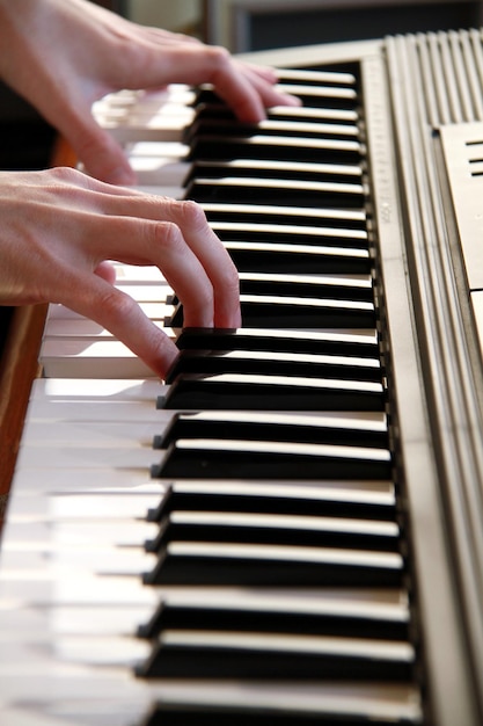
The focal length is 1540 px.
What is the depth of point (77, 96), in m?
0.77
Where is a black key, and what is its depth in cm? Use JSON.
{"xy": [276, 658], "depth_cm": 51.3}
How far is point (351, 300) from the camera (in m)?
0.67
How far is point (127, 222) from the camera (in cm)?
63.5
